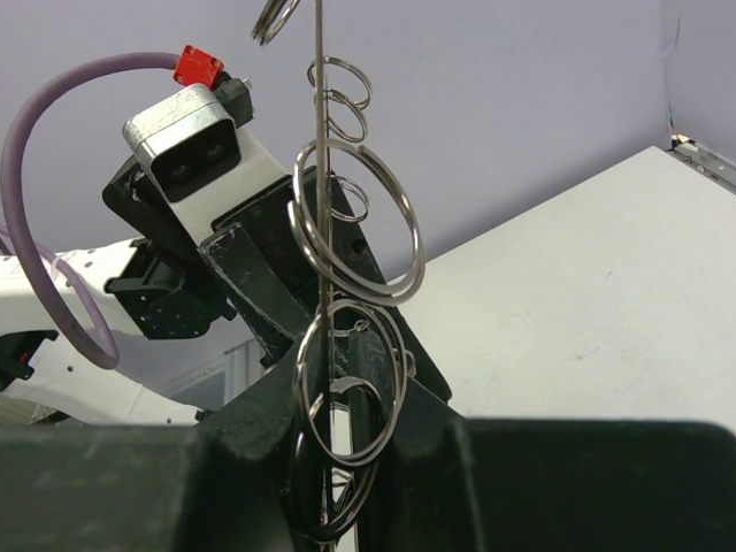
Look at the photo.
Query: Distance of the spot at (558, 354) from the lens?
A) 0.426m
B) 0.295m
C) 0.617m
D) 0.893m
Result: C) 0.617m
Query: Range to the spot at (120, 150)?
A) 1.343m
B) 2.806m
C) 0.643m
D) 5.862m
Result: C) 0.643m
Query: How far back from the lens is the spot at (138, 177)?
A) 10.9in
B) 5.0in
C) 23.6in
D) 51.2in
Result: A) 10.9in
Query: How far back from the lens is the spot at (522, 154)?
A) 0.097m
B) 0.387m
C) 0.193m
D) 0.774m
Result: D) 0.774m
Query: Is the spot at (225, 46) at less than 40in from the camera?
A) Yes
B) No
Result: A) Yes
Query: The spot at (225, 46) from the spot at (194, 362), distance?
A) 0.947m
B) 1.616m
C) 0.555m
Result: C) 0.555m
